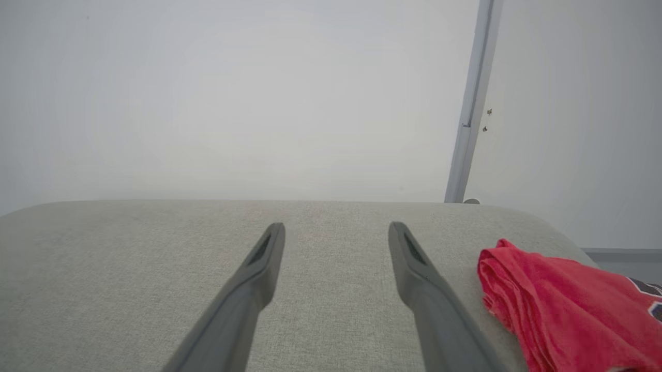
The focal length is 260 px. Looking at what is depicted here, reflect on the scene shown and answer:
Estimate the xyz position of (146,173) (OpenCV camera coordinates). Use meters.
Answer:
(-0.485, -0.028, 0.665)

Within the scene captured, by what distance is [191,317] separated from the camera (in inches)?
9.65

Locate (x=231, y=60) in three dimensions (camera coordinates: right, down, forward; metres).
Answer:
(-0.205, -0.260, 0.530)

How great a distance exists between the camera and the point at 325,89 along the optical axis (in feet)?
1.79

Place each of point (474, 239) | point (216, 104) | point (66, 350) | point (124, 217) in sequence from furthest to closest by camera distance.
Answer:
point (216, 104) > point (124, 217) > point (474, 239) > point (66, 350)

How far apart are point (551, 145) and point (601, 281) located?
19.29 inches

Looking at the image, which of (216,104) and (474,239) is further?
(216,104)

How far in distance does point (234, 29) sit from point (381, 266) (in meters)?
0.52

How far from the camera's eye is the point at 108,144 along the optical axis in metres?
0.64

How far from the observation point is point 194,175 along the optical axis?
2.158 feet

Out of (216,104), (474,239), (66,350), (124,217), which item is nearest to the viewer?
(66,350)

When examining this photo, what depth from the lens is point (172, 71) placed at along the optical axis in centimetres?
54.5

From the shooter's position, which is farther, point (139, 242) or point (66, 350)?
point (139, 242)

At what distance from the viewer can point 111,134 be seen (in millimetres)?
622

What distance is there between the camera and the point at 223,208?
0.44m

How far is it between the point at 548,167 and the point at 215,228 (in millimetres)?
754

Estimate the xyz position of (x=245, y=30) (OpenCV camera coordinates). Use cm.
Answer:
(-16.9, -30.8, 50.3)

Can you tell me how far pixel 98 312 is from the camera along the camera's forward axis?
255mm

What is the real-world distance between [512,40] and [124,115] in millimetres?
876

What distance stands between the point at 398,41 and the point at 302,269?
46.3cm

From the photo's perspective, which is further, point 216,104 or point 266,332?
point 216,104

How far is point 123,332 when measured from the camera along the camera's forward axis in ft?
0.77

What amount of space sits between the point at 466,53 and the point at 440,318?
57.8cm
